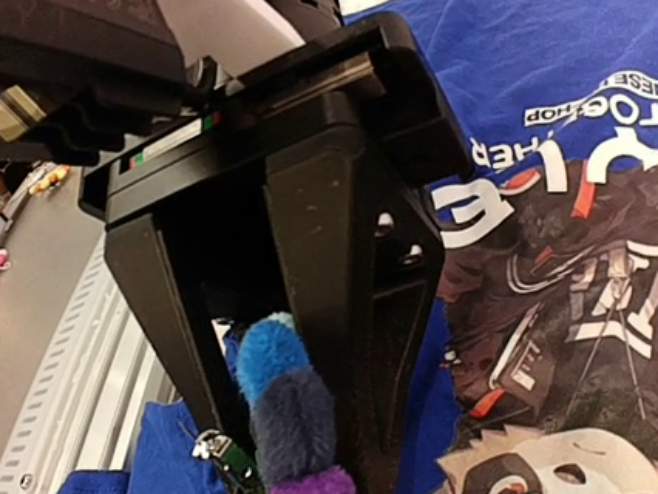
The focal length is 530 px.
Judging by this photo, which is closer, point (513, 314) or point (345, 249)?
point (345, 249)

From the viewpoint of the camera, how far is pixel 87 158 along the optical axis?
0.09 m

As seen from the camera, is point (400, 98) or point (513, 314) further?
point (513, 314)

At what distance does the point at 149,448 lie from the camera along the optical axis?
0.19 meters

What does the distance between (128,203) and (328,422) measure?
7.4cm

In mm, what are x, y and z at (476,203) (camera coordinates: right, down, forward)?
(57, -17, 198)

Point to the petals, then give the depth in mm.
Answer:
[294, 423], 76 mm

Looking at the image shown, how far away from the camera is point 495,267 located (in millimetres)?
173

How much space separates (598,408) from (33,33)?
14.5 centimetres

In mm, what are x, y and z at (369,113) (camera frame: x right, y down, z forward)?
(9, -29, 113)

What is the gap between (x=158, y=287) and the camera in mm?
114

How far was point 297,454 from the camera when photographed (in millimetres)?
74

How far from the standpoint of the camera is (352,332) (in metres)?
0.10

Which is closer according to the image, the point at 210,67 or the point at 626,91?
the point at 210,67

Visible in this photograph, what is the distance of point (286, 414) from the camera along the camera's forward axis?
0.08 metres

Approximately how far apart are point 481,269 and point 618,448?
79 mm

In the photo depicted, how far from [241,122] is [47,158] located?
0.04 metres

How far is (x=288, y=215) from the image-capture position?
0.10m
